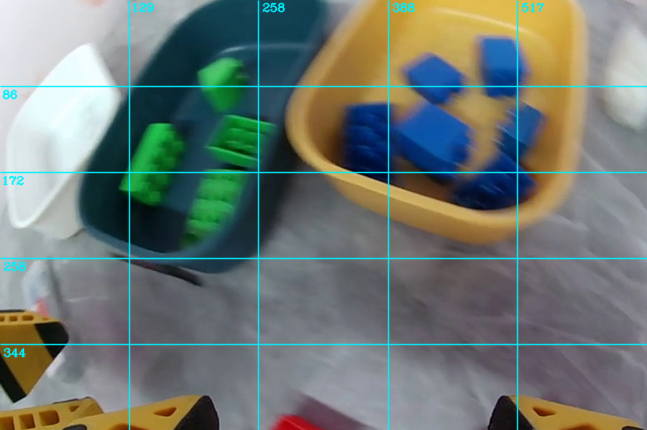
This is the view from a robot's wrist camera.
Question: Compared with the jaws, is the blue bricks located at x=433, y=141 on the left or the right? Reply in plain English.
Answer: Easy: right.

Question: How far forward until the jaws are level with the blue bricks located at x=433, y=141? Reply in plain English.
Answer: 0.171m forward.

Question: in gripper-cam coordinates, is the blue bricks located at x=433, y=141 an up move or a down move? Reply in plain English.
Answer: Needs to go up.

